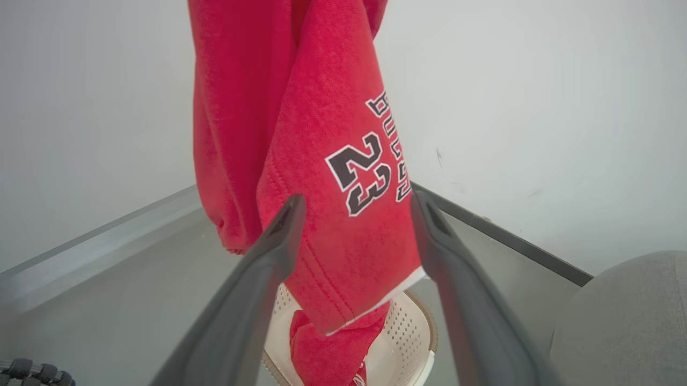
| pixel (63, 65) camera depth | 46 cm |
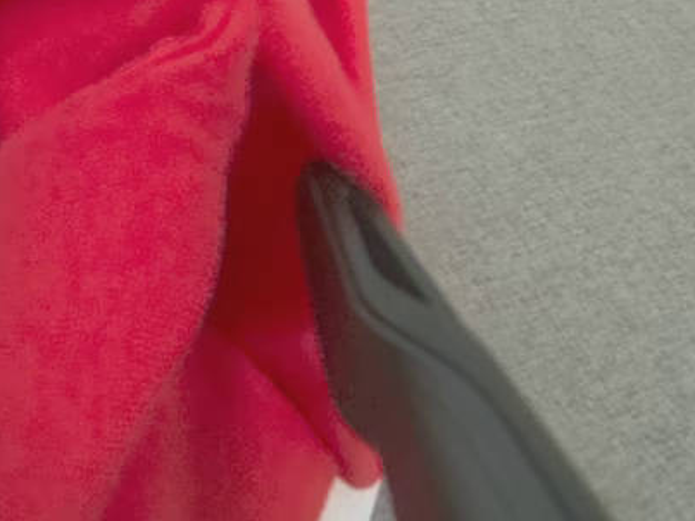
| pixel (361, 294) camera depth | 9 cm |
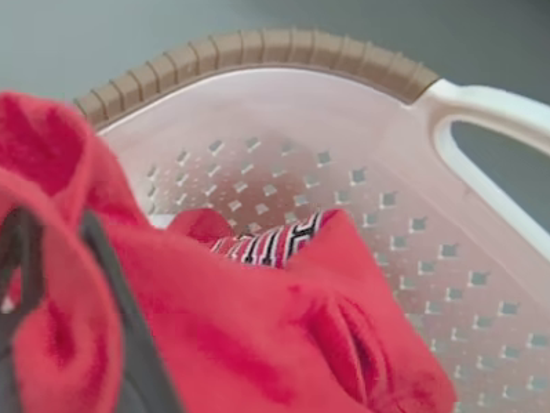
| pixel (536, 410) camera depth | 26 cm |
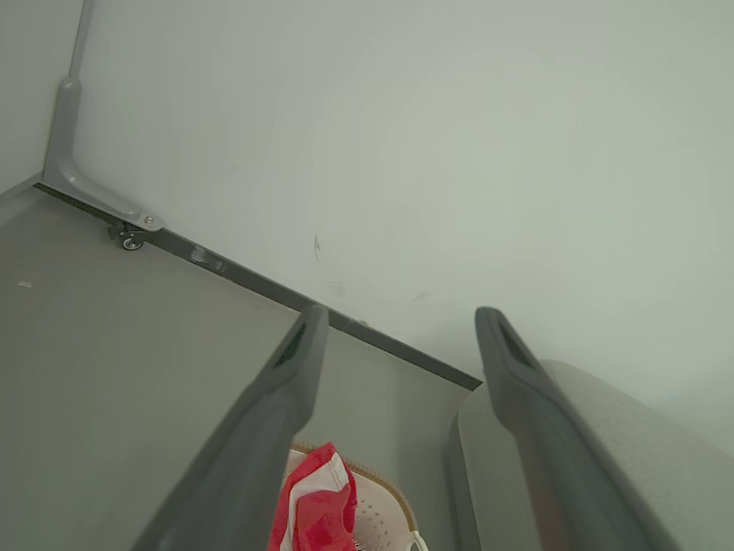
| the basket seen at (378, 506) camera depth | 53 cm |
